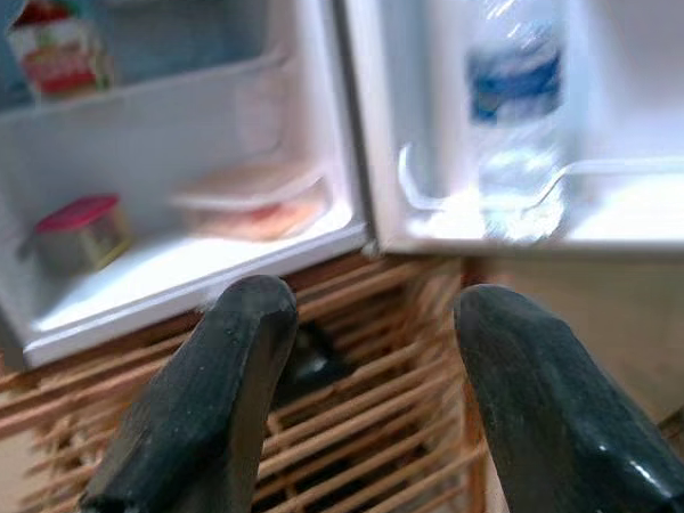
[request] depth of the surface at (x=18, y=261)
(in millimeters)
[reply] roughly 487 millimeters
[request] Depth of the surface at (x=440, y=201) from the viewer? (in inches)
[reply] roughly 15.5 inches
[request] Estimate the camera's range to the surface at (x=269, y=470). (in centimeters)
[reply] roughly 56.0 centimeters
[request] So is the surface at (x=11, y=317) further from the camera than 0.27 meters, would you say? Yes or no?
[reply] yes
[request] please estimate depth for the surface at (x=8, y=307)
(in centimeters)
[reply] roughly 43.3 centimeters
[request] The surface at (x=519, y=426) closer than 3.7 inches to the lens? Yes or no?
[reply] yes
